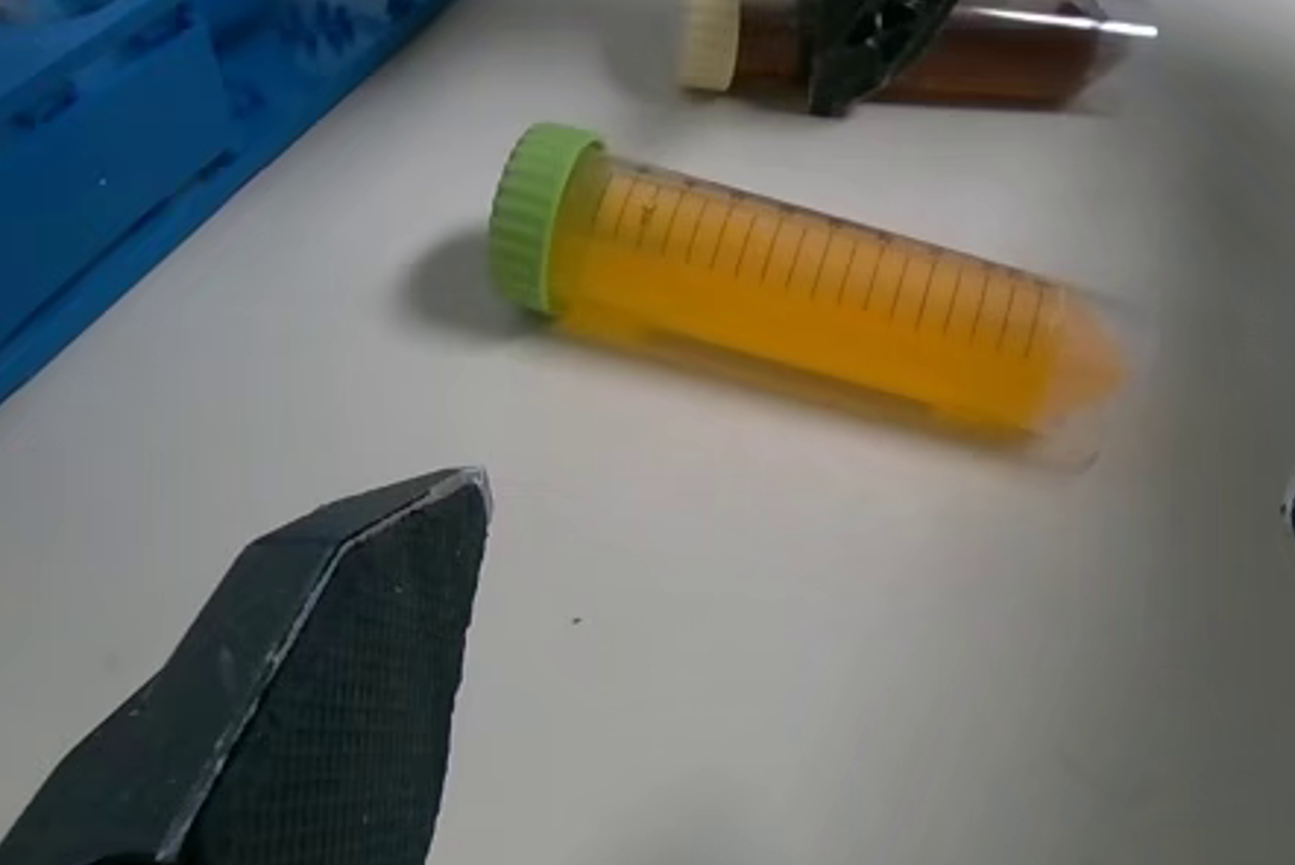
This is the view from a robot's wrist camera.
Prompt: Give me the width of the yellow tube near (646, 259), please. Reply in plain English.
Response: To grasp the yellow tube near (646, 259), the gripper must open about 3.2cm.

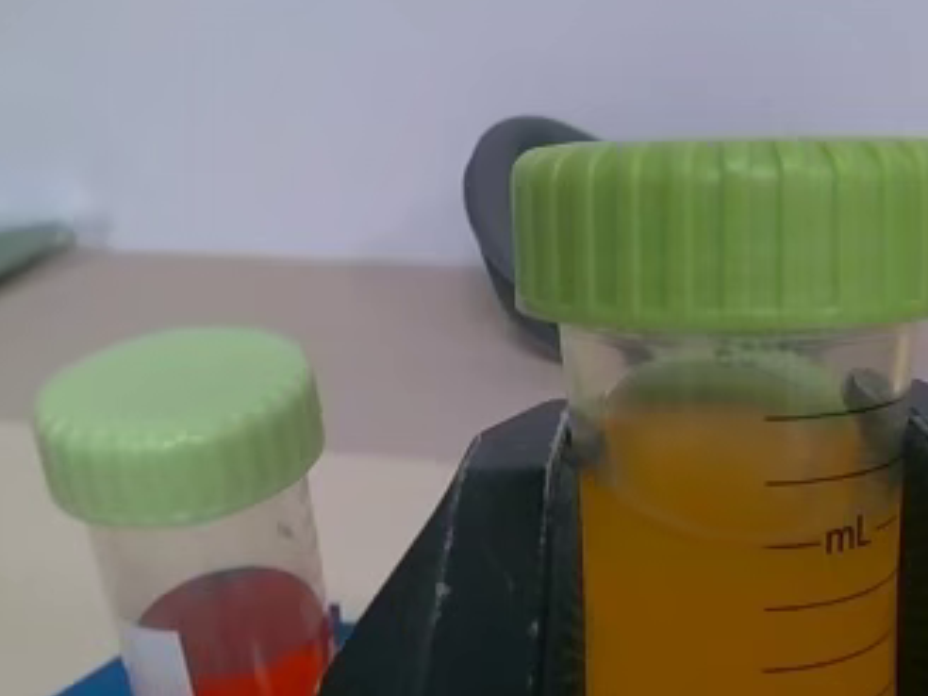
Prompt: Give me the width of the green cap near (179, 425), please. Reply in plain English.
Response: To grasp the green cap near (179, 425), the gripper must open about 3.5cm.

